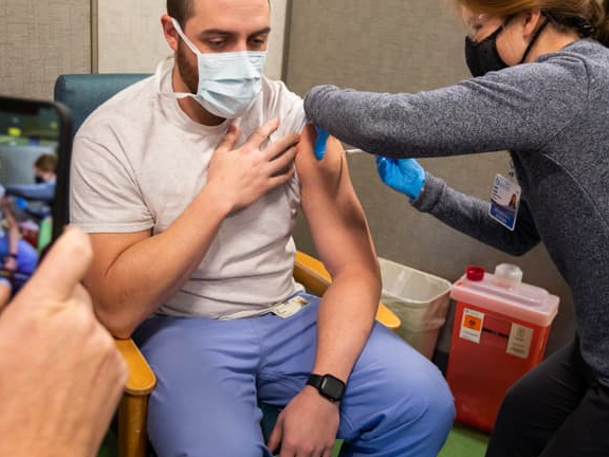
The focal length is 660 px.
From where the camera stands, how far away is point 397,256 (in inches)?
98.3

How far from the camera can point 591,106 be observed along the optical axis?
1.10 metres

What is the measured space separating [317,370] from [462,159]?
1156mm

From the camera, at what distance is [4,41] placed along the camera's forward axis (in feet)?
5.35

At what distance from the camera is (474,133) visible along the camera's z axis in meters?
1.12

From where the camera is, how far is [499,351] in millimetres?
2126

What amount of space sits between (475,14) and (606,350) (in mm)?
686

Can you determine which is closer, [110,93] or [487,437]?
[110,93]

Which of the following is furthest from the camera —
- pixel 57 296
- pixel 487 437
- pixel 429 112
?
pixel 487 437

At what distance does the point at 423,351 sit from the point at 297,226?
2.35 ft

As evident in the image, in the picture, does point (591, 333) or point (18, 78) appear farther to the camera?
point (18, 78)

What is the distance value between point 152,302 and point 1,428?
79cm

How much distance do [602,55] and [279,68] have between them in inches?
62.3

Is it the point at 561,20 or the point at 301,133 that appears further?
the point at 301,133

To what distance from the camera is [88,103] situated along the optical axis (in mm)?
1633

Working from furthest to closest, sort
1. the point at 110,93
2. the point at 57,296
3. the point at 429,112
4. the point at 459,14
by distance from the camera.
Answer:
the point at 110,93, the point at 459,14, the point at 429,112, the point at 57,296

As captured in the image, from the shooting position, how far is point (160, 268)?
1258 millimetres

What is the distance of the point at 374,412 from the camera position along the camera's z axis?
4.47 feet

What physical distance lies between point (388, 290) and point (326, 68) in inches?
33.7

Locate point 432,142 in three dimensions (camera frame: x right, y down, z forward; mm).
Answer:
(222, -149, 1145)

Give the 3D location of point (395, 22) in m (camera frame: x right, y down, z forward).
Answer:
(0.31, -0.70, 2.27)

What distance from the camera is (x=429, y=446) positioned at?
1.36 m

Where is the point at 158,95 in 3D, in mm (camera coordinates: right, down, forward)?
(-323, -293, 1474)
